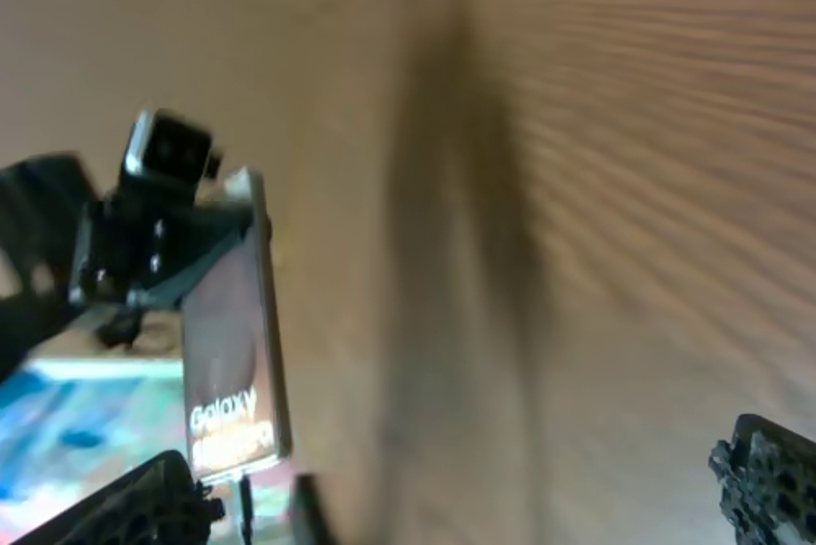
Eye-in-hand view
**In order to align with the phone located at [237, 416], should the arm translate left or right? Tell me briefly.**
From what I can see, left.

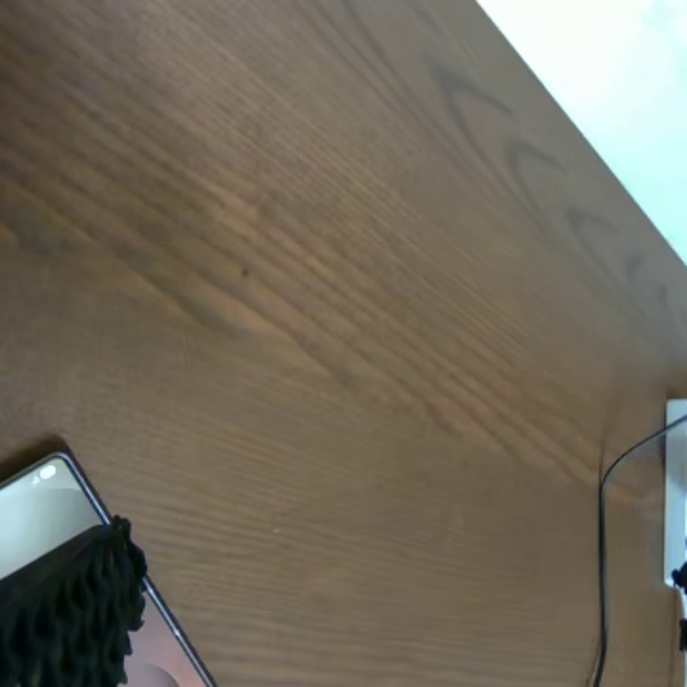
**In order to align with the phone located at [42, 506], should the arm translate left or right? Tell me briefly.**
From what I can see, left.

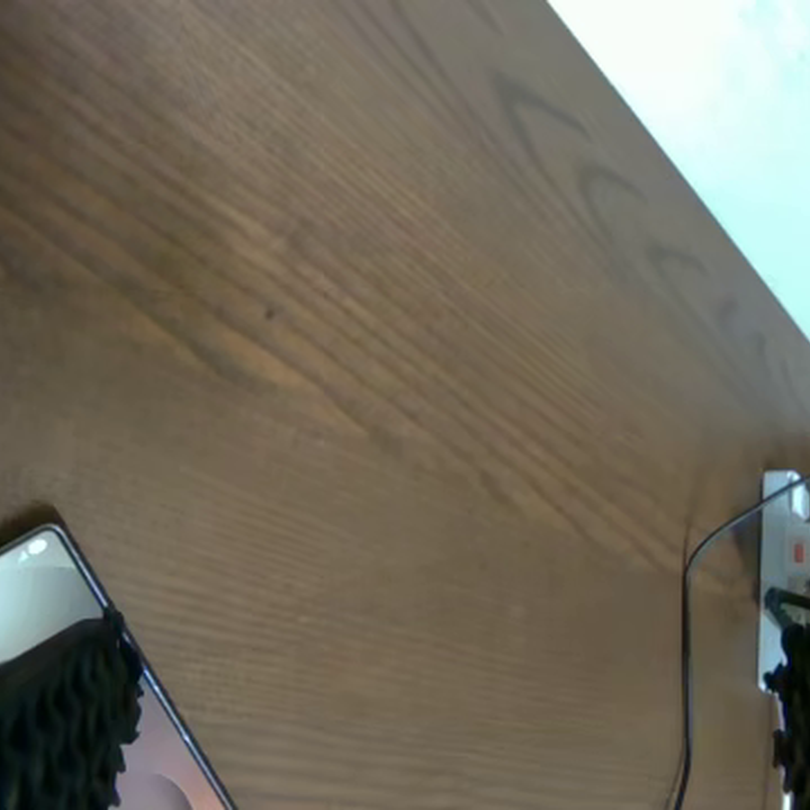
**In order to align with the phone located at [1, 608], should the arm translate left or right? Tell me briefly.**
From what I can see, left.

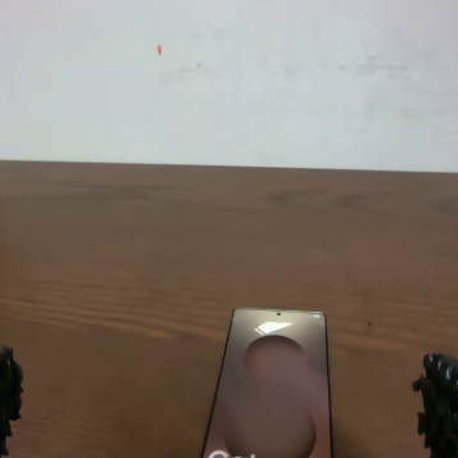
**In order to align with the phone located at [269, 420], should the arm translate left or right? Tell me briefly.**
From what I can see, right.

